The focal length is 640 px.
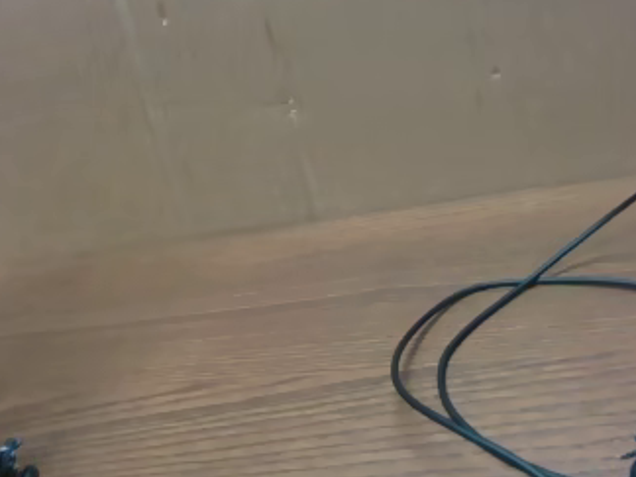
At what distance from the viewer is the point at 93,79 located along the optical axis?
0.643 meters

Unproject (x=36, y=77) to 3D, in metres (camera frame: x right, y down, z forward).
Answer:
(-0.289, -0.165, 0.654)

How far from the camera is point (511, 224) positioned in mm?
545

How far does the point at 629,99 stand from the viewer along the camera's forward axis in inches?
21.64

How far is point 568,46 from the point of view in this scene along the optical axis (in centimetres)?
54.2

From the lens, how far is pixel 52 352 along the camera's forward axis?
0.538 metres

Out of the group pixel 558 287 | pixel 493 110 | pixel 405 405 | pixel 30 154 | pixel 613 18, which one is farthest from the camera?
pixel 30 154

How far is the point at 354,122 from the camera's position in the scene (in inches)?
23.94

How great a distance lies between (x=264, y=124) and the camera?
0.627m

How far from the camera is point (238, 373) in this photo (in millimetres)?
446

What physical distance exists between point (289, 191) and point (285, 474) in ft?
1.148

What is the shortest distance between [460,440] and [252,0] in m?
0.425

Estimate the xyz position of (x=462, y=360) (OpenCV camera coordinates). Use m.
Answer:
(0.091, 0.077, 0.401)

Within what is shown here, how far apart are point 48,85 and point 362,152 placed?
330 millimetres

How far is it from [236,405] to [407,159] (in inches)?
11.97

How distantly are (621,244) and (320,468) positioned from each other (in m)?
0.289

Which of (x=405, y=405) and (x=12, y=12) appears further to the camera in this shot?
(x=12, y=12)

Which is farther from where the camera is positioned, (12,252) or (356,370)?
(12,252)

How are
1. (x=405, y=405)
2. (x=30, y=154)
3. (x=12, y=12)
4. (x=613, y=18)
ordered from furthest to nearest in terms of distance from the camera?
(x=30, y=154)
(x=12, y=12)
(x=613, y=18)
(x=405, y=405)

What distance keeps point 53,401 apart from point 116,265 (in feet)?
0.736

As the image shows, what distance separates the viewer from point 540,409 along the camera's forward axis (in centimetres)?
34.7

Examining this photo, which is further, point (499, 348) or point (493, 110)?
point (493, 110)

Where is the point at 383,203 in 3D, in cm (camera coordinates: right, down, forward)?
(6.6, -3.5, 63.6)
